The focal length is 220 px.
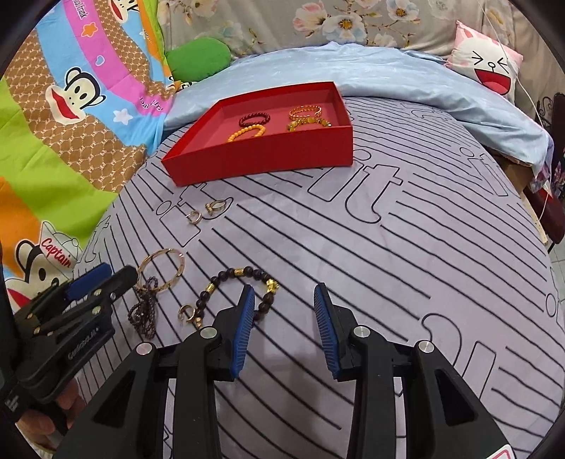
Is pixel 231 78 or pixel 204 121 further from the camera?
pixel 231 78

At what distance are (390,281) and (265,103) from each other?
1.327 ft

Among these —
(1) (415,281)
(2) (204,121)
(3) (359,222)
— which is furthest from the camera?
(2) (204,121)

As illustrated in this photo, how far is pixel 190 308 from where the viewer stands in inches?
6.63

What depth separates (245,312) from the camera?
0.317 feet

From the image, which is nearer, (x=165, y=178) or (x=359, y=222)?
(x=359, y=222)

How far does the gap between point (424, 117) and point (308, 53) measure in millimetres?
735

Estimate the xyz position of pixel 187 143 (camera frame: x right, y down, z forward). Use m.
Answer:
(-0.152, -0.150, 0.299)

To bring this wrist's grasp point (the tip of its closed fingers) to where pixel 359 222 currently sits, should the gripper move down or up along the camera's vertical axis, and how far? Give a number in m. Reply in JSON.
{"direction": "up", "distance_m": 0.050}

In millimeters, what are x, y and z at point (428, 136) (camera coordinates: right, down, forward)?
(221, -155, 253)

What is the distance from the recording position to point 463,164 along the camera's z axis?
0.203 meters

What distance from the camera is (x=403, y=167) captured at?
0.219 meters

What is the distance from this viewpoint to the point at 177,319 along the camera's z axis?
0.163m

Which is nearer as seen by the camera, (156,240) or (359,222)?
(359,222)

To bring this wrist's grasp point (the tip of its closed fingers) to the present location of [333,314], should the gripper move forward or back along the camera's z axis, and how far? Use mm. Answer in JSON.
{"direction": "back", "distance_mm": 38}

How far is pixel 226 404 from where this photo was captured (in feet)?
0.377

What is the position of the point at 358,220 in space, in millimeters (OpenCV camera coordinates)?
(67, -16, 188)

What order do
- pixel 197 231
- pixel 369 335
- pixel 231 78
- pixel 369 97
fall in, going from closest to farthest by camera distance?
1. pixel 369 335
2. pixel 197 231
3. pixel 369 97
4. pixel 231 78

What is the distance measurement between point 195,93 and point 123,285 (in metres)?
0.695

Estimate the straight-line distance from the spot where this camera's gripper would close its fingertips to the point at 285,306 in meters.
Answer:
0.030

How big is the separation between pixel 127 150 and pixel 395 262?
23.09 inches

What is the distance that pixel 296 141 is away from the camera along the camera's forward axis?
0.214 metres

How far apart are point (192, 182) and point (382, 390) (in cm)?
29.9

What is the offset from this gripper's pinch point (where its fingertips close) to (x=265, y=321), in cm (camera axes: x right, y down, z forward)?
(-1.4, 2.5, 2.2)

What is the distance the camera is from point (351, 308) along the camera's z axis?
5.67 inches

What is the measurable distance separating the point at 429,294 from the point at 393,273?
34mm

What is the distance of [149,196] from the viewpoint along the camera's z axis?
0.292m
